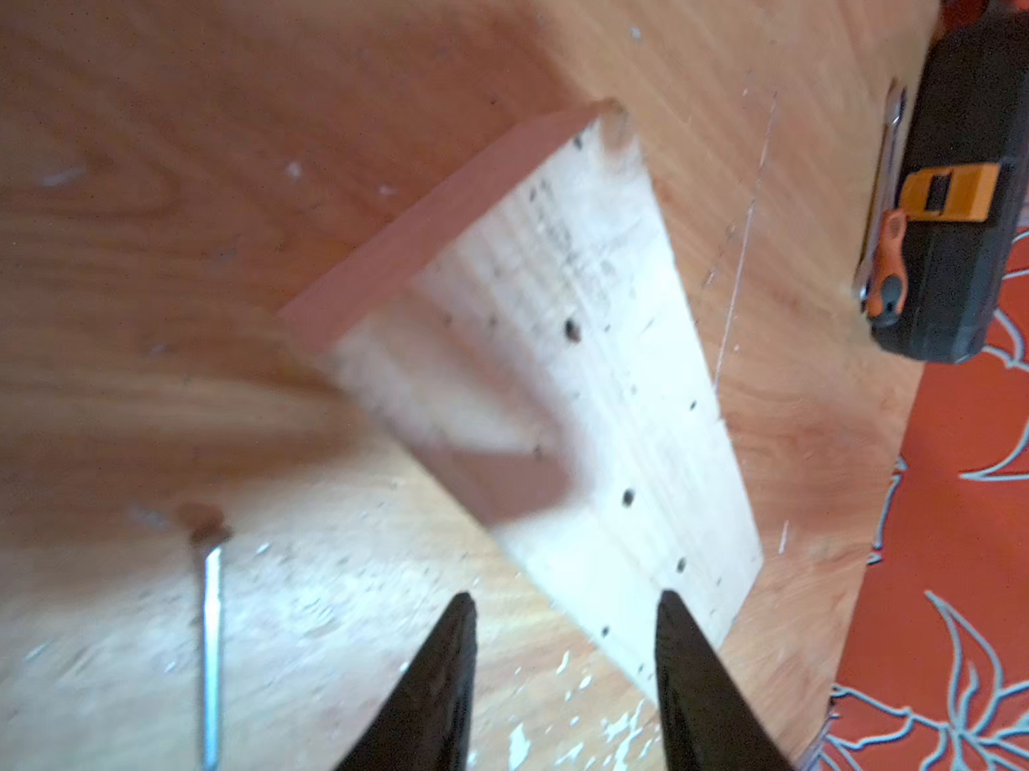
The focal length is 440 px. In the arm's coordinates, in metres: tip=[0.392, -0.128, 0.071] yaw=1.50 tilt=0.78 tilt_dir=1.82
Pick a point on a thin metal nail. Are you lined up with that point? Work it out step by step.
Thin metal nail: at (210, 632)
Where the gripper would land, going straight down: (527, 582)
Offset right in the picture ≈ -0.057 m
Offset up in the picture ≈ -0.005 m
Picture right, in the arm's axes = (cos(yaw), sin(yaw)) = (cos(1.50), sin(1.50)) = (0.071, 0.997)
Picture up, in the arm's axes = (-sin(yaw), cos(yaw)) = (-0.997, 0.071)
Move = offset right * picture right + offset up * picture up = -0.057 * (0.071, 0.997) + (-0.005) * (-0.997, 0.071) = (0.001, -0.057) m
Target = tip + move = (0.392, -0.128) + (0.001, -0.057) = (0.393, -0.185) m
Distance to move = sqrt(0.001^2 + (-0.057)^2) = 0.057 m
Lined up (within 0.02 m)? 0.057 >= 0.02, so no
